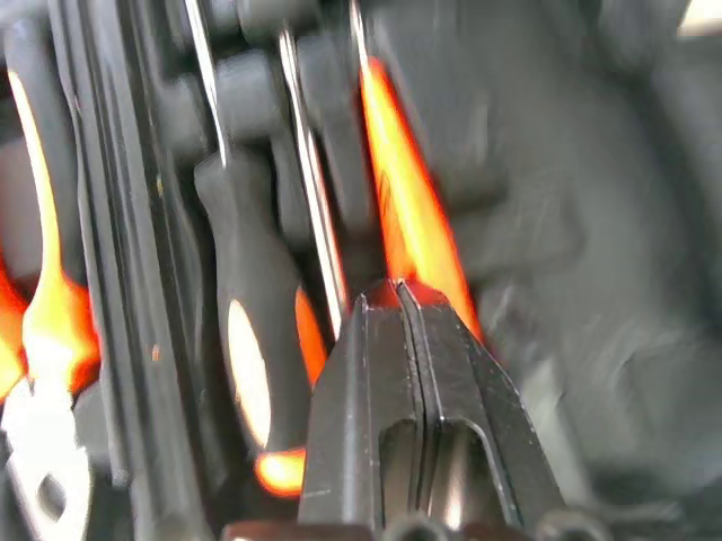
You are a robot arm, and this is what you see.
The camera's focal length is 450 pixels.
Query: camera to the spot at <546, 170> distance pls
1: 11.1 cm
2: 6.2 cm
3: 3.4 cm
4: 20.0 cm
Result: 1
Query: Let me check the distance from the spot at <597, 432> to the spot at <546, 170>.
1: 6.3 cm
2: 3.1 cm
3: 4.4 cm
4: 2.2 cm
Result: 1
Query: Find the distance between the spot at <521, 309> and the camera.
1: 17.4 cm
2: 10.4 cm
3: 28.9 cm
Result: 2
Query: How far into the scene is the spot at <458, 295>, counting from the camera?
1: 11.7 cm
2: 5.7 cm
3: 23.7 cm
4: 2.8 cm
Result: 1
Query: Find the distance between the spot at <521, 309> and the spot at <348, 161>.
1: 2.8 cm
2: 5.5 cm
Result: 2
